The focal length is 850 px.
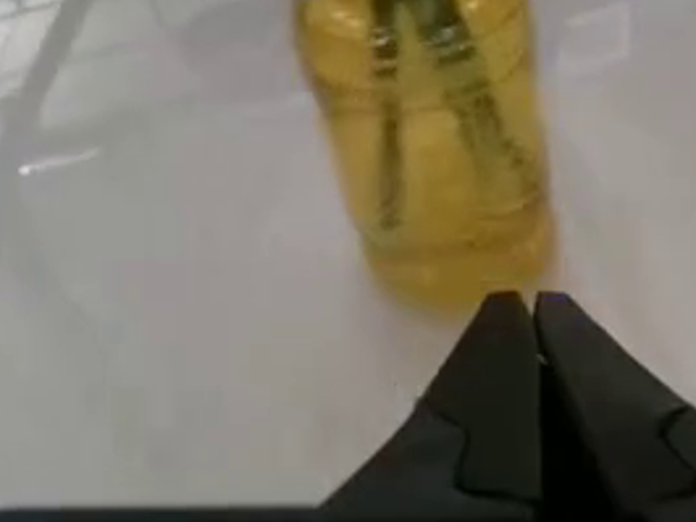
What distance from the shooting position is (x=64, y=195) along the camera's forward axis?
1.142ft

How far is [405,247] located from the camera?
24.0 cm

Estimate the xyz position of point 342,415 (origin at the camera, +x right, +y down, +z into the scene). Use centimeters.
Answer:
(-0.1, 4.1, 23.6)

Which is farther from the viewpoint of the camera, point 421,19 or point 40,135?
point 40,135

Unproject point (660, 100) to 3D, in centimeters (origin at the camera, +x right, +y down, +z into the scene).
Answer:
(11.6, -5.9, 30.1)

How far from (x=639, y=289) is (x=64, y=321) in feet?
0.61

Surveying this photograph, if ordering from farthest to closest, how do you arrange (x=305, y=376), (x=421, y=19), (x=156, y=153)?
(x=156, y=153)
(x=305, y=376)
(x=421, y=19)

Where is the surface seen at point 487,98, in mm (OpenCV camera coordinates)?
(35, -41, 211)

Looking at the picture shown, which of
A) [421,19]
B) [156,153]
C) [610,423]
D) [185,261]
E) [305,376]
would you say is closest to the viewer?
[610,423]

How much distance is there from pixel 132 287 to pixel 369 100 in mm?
127

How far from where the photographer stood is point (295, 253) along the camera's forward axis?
11.38 inches

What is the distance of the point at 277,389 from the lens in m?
0.25

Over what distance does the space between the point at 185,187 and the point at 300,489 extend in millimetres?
148

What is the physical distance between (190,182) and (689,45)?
204 mm

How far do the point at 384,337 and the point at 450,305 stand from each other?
2.1cm

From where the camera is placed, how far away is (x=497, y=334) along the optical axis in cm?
8.9

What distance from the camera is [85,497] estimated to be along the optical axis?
239mm

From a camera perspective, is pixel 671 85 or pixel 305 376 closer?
pixel 305 376

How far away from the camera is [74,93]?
41.2cm

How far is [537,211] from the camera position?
244mm

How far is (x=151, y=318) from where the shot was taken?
28.3cm

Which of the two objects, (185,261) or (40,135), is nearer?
(185,261)

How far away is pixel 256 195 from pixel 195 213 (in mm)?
23
